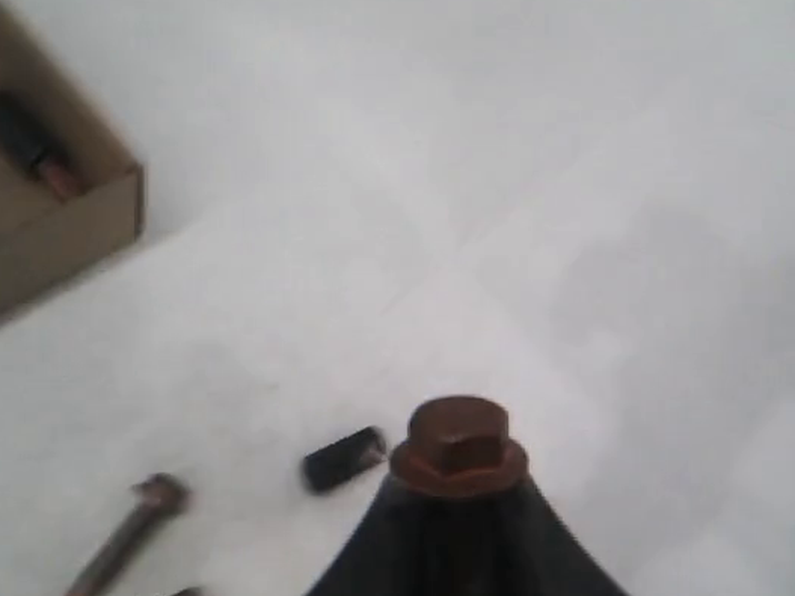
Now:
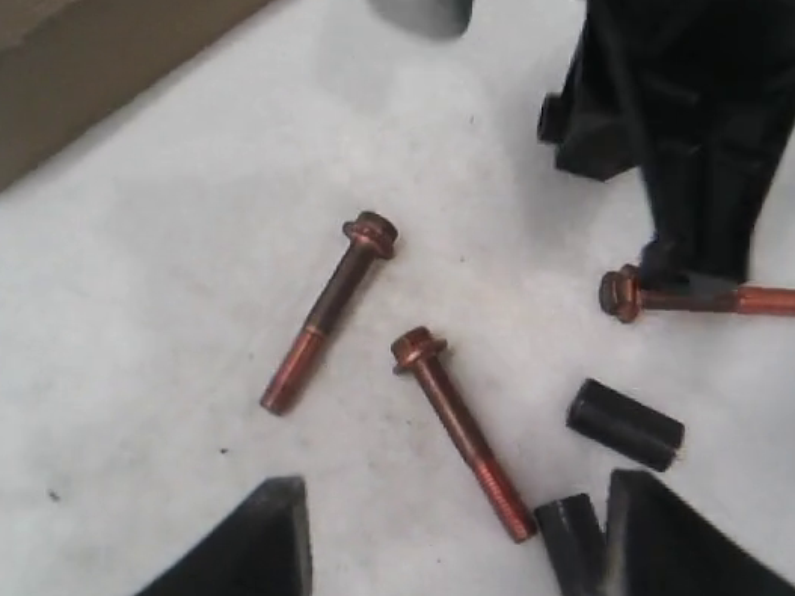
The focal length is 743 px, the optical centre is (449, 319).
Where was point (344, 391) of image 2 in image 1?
out of view
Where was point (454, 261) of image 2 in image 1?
[230, 520]
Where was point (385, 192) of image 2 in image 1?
[177, 451]
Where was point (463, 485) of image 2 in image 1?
out of view
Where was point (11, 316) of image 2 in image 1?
out of view
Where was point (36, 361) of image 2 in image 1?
out of view
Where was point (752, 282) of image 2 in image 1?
hidden
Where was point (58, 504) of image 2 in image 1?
out of view
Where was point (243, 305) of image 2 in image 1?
[19, 554]
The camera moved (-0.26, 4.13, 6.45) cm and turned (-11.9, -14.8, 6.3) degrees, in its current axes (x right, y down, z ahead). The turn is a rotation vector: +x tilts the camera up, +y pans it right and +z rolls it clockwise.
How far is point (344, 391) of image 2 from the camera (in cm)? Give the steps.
Same point in image 1: out of view, so can't triangulate
Estimated depth ≈ 24.7 cm
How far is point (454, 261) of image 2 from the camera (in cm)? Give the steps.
Same point in image 1: (230, 520)
Lens distortion: small
Corrected for the turn = (230, 520) rotated by (11.9, 14.8, -6.3) degrees = (445, 367)
Parallax in y = 367 - 261 = 106 px
Pixels from centre = 367 - 319 = 48 px
Depth = (focal length · move down - pixels from centre · move ahead) / parallax = (743 · 4.13 - 48 · 6.45) / 106 = (3068.59 - 309.6) / 106 = 2758.99 / 106 = 26.0 cm
